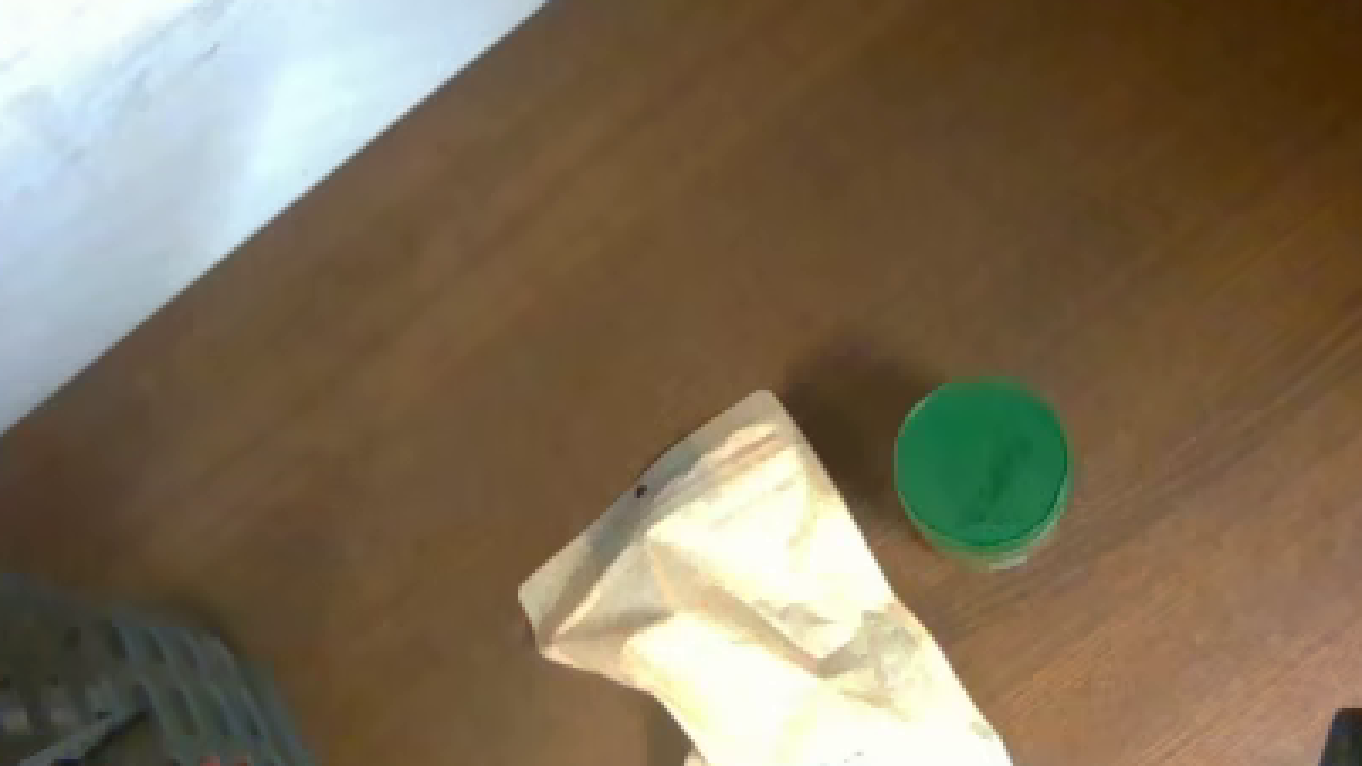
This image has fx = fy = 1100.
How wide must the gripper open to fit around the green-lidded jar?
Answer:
64 mm
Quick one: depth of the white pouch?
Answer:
471 mm
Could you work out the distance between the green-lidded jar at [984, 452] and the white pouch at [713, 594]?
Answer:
135 mm
